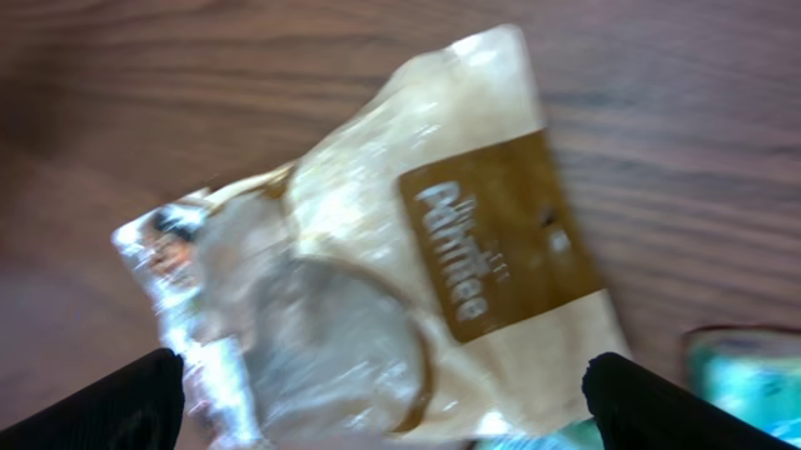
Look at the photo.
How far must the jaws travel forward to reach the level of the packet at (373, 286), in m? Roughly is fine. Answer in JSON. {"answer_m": 0.06}
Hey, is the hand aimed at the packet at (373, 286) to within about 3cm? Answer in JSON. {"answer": true}
